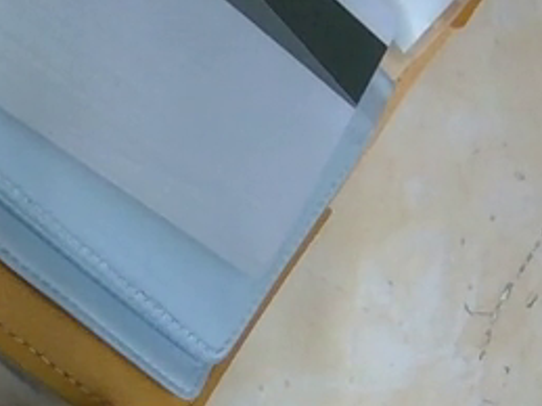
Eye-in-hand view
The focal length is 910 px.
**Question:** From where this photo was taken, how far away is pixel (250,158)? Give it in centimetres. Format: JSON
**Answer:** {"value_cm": 15.5}

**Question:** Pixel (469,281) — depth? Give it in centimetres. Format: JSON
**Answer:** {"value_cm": 20.1}

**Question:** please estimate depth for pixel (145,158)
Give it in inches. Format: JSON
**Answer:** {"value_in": 5.7}

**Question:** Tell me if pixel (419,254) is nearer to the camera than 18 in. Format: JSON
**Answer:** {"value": true}

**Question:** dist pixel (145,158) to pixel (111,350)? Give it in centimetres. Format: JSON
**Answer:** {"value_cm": 3.2}

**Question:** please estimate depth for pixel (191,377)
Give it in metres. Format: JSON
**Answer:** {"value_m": 0.152}

